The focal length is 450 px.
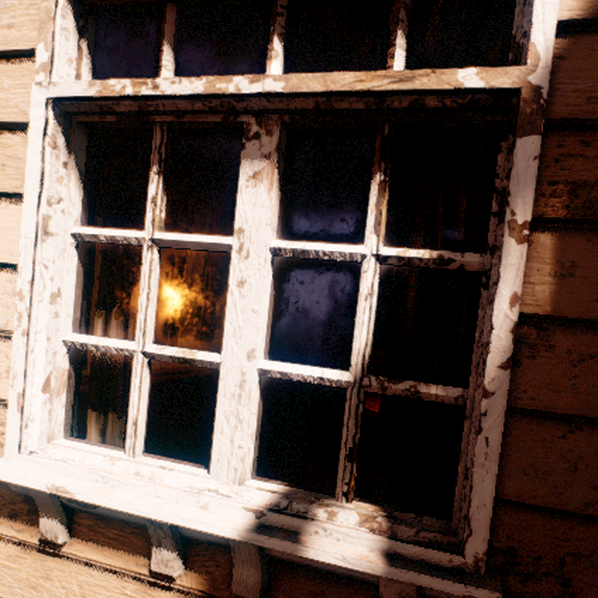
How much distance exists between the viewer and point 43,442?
1.48 m

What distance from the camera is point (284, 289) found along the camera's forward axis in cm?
631

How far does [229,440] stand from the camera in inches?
49.6

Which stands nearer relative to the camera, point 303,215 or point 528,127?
point 528,127

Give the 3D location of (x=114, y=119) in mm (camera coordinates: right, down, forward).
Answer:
(-532, -519, 1485)

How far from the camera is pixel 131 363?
1.55 meters

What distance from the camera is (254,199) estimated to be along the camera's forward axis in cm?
129

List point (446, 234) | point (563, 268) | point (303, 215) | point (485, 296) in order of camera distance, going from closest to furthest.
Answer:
point (563, 268), point (485, 296), point (446, 234), point (303, 215)

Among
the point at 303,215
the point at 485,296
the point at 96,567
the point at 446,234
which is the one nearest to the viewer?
the point at 485,296

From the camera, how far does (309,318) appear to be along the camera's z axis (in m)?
7.33

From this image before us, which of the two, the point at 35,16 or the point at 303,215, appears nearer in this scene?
the point at 35,16

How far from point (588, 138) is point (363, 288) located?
0.61 metres

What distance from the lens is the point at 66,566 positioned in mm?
1391

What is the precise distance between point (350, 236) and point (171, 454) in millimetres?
5050

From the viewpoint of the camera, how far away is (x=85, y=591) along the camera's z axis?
53.2 inches

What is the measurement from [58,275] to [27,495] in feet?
2.23

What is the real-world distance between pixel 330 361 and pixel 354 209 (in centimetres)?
297

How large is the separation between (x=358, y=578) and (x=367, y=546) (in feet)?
0.29

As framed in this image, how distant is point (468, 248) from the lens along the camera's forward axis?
3.93 feet

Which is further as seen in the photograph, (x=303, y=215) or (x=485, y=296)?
(x=303, y=215)

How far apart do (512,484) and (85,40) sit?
1.74m

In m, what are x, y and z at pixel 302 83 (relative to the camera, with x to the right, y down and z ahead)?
(0.02, -0.52, 1.18)

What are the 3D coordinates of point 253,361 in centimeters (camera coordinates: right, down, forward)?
(-12, 18, 125)
